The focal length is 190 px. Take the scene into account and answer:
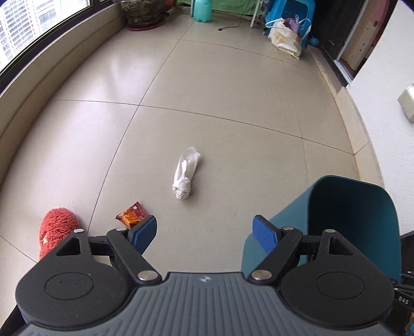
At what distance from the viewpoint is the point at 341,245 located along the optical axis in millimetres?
73

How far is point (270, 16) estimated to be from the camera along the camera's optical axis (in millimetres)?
999

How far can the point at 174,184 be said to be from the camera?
1.558 ft

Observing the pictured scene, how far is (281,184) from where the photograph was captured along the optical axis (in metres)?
0.54

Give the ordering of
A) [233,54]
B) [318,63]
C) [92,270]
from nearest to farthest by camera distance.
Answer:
[92,270], [233,54], [318,63]

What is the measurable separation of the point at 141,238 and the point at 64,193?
0.51 metres

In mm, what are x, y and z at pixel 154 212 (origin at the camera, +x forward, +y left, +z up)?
(466, 133, -100)

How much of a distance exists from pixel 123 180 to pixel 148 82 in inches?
16.79

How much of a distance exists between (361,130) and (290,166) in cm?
42.4

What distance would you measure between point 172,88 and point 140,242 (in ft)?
2.26

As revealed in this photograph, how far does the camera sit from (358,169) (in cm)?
62.3

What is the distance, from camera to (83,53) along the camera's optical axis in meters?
0.72

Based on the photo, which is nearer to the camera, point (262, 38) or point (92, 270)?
point (92, 270)

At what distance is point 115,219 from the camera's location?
0.44 meters

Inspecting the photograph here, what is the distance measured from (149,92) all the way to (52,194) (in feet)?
1.61

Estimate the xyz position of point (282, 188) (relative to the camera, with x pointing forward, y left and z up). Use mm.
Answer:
(539, -220, -47)

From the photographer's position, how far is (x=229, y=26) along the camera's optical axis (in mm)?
1078

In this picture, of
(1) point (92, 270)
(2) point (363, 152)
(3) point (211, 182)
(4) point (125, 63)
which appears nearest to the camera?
(1) point (92, 270)

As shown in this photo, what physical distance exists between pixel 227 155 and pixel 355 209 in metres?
0.38

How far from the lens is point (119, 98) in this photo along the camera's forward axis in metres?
0.63

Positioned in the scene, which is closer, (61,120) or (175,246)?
(175,246)

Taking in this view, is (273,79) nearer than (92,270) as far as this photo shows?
No

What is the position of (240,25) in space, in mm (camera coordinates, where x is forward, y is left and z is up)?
(1115, -240, 1072)
